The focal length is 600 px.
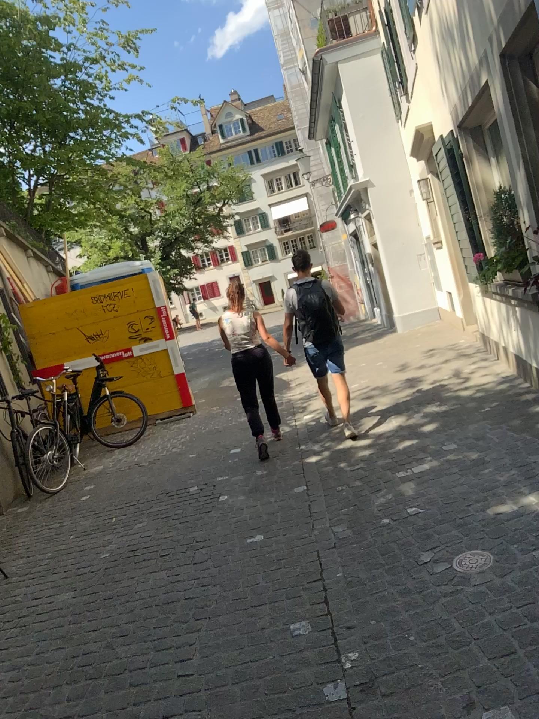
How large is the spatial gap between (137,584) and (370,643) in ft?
5.13

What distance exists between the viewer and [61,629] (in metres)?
3.10

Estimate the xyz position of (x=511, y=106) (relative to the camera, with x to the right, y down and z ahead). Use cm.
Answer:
(154, -160, 386)

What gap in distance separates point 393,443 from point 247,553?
5.82ft

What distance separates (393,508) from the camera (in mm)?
3582

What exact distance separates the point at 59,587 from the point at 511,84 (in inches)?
165

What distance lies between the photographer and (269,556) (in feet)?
11.2

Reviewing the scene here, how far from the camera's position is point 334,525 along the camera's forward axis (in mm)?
3600

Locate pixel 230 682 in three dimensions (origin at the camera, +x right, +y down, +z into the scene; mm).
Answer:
(-158, 1276, 2367)

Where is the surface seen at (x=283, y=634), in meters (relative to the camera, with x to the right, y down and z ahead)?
(0.06, 1.20, 2.60)

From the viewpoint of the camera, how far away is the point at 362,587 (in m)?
2.81

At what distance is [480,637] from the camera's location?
7.33ft

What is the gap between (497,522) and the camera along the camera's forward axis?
303cm

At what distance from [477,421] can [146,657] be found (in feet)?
10.1

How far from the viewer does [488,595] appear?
8.09 feet

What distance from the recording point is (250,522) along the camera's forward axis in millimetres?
4000
